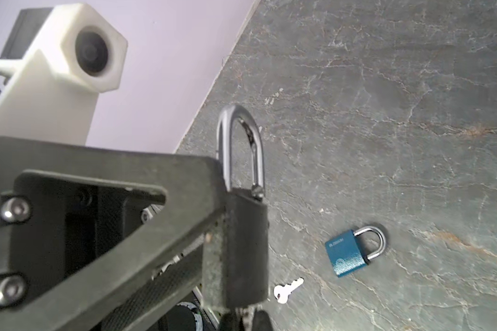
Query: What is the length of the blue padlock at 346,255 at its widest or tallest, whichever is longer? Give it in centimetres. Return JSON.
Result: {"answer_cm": 6.2}
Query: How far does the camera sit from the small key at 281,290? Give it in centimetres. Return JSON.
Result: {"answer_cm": 38.7}
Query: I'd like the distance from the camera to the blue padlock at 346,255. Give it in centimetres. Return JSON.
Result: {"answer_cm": 33.7}
